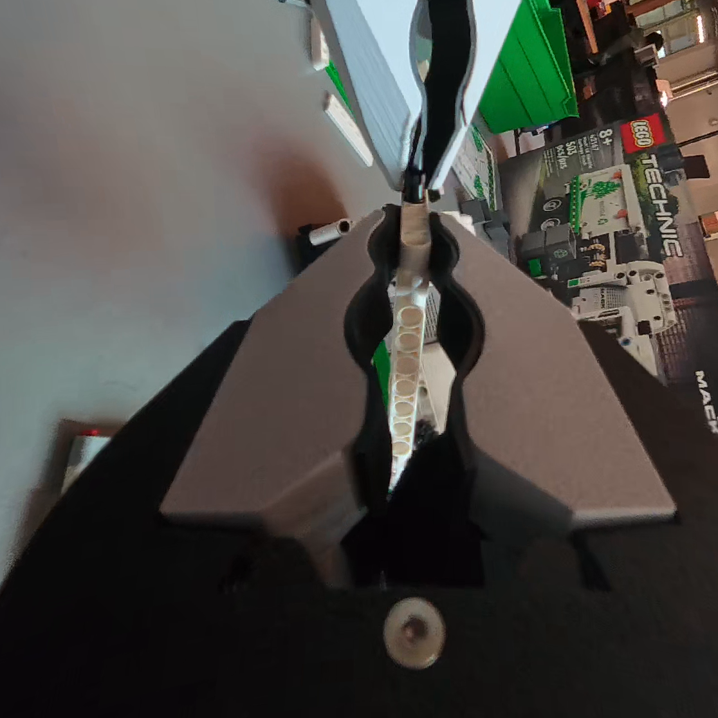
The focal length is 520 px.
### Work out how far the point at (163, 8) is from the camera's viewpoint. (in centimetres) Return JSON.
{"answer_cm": 21.3}

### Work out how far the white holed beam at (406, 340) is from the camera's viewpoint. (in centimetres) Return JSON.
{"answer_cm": 13.5}

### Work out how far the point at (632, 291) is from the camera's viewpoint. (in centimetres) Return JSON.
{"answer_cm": 46.9}

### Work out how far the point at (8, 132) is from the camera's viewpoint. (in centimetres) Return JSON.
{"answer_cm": 16.2}

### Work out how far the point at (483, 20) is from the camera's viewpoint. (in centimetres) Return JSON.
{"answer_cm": 11.5}

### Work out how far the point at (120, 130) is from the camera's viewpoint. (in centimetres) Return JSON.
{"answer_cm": 19.2}

